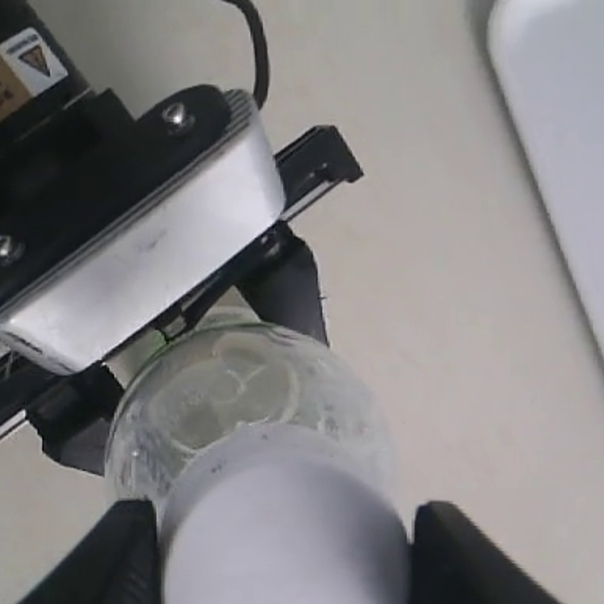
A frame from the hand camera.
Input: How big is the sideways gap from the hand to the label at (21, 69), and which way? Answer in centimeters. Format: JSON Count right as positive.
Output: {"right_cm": -6.7}
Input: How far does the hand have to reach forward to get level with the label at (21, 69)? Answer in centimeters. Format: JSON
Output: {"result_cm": 11.4}
